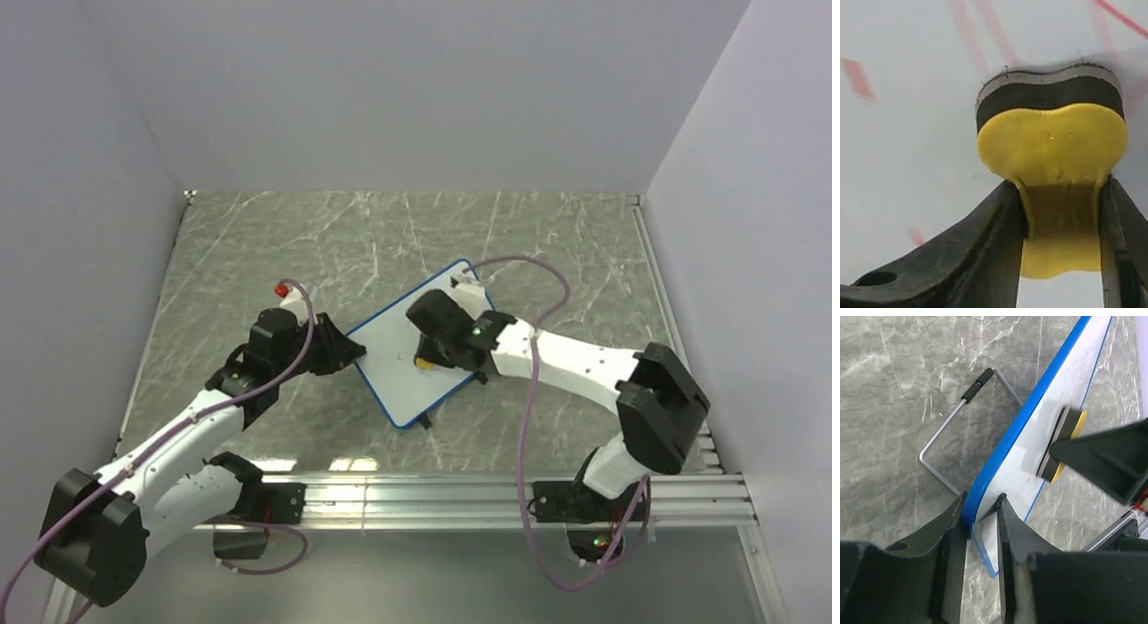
**depth check: the red scribble at 1138,29 beyond pixel 1046,268?**
no

**Tell me how far into the scene the yellow eraser at 1052,146 sits, measured from the camera. Tell me briefly.**
Maybe 11.9 centimeters.

**Depth reading at pixel 1131,165? Tell me briefly.**
Depth: 15.1 centimeters.

**Checking: how far is pixel 1016,231 from my camera right now? Tell me briefly.**
Depth: 12.8 centimeters.

**What's the depth of pixel 1061,25 in this frame? Tell me briefly.**
About 11.6 centimeters from the camera.

